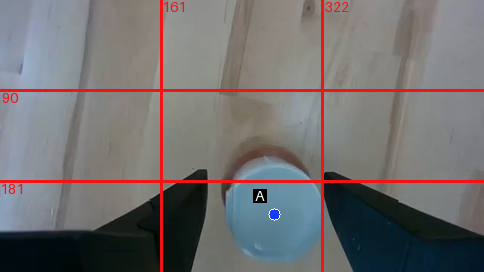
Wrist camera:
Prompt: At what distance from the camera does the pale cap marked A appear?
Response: 6.5 centimeters, roughly.

